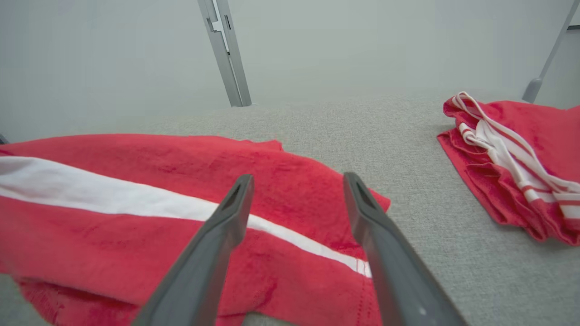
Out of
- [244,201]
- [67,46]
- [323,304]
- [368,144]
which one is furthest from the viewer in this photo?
[67,46]

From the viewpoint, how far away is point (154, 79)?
0.719 m

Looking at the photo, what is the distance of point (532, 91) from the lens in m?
0.684

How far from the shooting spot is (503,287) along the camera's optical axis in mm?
137

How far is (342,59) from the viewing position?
667 millimetres

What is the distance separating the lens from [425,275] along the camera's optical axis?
6.0cm

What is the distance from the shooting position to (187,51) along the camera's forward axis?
0.666 m

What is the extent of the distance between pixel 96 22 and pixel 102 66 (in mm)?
130

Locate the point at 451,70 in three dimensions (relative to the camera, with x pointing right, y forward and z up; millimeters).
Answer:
(502, 674, 277)

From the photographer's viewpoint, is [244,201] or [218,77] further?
[218,77]

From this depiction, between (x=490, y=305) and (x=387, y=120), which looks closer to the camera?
(x=490, y=305)

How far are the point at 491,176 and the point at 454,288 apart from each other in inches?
4.31

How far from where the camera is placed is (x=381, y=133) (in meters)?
0.282

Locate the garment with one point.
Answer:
(136, 198)

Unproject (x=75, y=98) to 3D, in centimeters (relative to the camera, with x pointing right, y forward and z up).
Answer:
(-74.7, 76.5, 21.8)

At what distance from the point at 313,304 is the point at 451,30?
0.792 m

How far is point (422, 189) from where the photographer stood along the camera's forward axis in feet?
0.670

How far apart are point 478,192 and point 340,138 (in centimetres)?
14.7
